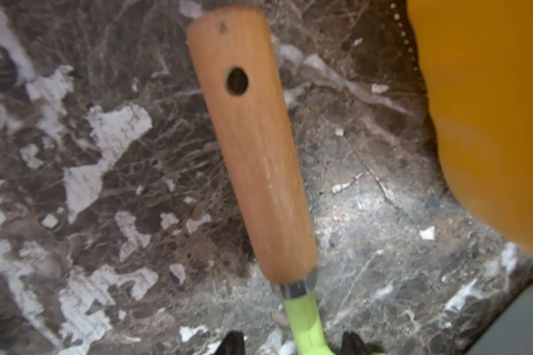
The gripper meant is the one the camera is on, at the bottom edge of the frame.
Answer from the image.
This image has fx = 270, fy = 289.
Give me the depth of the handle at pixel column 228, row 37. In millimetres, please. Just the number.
67
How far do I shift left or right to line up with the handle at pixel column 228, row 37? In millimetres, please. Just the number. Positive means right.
-16
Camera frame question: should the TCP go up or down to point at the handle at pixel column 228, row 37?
up
